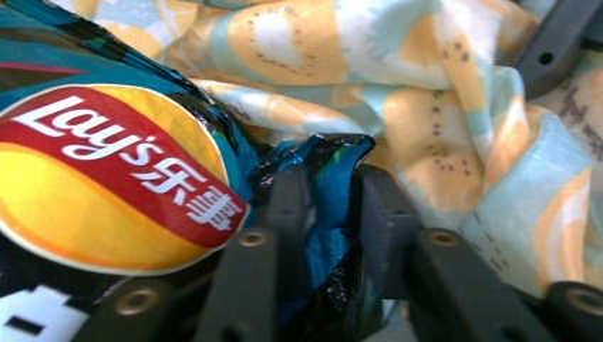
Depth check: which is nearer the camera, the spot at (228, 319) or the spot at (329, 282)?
the spot at (228, 319)
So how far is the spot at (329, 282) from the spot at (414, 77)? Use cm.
about 7.6 centimetres
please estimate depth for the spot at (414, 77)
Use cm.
about 11.0 centimetres
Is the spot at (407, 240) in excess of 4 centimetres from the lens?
yes
